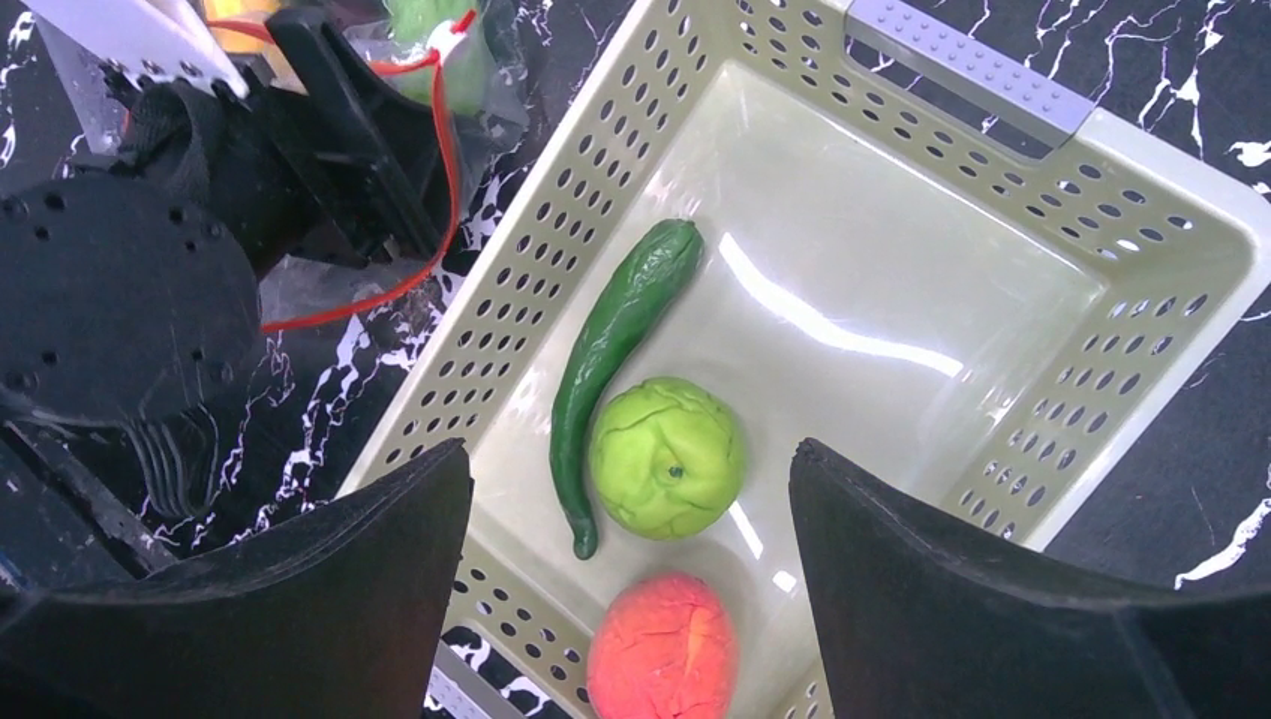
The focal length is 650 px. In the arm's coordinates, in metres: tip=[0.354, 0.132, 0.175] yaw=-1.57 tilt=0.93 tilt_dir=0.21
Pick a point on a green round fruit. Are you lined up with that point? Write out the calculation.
Green round fruit: at (667, 457)
Going straight down, the gripper lands at: (700, 422)
Error right in the picture ≈ -0.011 m
Error up in the picture ≈ -0.012 m
Picture right, in the arm's axes = (cos(yaw), sin(yaw)) = (cos(-1.57), sin(-1.57)) = (0.001, -1.000)
Picture up, in the arm's axes = (-sin(yaw), cos(yaw)) = (1.000, 0.001)
Move = error right · picture right + error up · picture up = -0.011 · (0.001, -1.000) + (-0.012) · (1.000, 0.001) = (-0.012, 0.011) m
New position = tip + move = (0.354, 0.132) + (-0.012, 0.011) = (0.342, 0.143) m
Length of the move = √((-0.012)² + 0.011²) = 0.016 m
Lined up (within 0.02 m)? 0.016 < 0.02, so yes
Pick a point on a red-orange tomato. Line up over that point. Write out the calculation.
Red-orange tomato: at (660, 646)
Going straight down, the gripper lands at: (700, 422)
Error right in the picture ≈ -0.016 m
Error up in the picture ≈ -0.088 m
Picture right, in the arm's axes = (cos(yaw), sin(yaw)) = (cos(-1.57), sin(-1.57)) = (0.001, -1.000)
Picture up, in the arm's axes = (-sin(yaw), cos(yaw)) = (1.000, 0.001)
Move = error right · picture right + error up · picture up = -0.016 · (0.001, -1.000) + (-0.088) · (1.000, 0.001) = (-0.088, 0.016) m
New position = tip + move = (0.354, 0.132) + (-0.088, 0.016) = (0.266, 0.148) m
Length of the move = √((-0.088)² + 0.016²) = 0.089 m
Already lined up (within 0.02 m)? 0.089 ≥ 0.02, so no
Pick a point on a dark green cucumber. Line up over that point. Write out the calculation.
Dark green cucumber: at (609, 352)
Going straight down, the gripper lands at: (700, 422)
Error right in the picture ≈ -0.044 m
Error up in the picture ≈ 0.029 m
Picture right, in the arm's axes = (cos(yaw), sin(yaw)) = (cos(-1.57), sin(-1.57)) = (0.001, -1.000)
Picture up, in the arm's axes = (-sin(yaw), cos(yaw)) = (1.000, 0.001)
Move = error right · picture right + error up · picture up = -0.044 · (0.001, -1.000) + 0.029 · (1.000, 0.001) = (0.029, 0.044) m
New position = tip + move = (0.354, 0.132) + (0.029, 0.044) = (0.383, 0.176) m
Length of the move = √(0.029² + 0.044²) = 0.053 m
Already lined up (within 0.02 m)? 0.053 ≥ 0.02, so no
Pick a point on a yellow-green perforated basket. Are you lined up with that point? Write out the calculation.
Yellow-green perforated basket: at (540, 285)
Going straight down, the gripper lands at: (700, 422)
Error right in the picture ≈ -0.074 m
Error up in the picture ≈ 0.059 m
Picture right, in the arm's axes = (cos(yaw), sin(yaw)) = (cos(-1.57), sin(-1.57)) = (0.001, -1.000)
Picture up, in the arm's axes = (-sin(yaw), cos(yaw)) = (1.000, 0.001)
Move = error right · picture right + error up · picture up = -0.074 · (0.001, -1.000) + 0.059 · (1.000, 0.001) = (0.059, 0.074) m
New position = tip + move = (0.354, 0.132) + (0.059, 0.074) = (0.413, 0.206) m
Length of the move = √(0.059² + 0.074²) = 0.095 m
Lined up (within 0.02 m)? 0.095 ≥ 0.02, so no
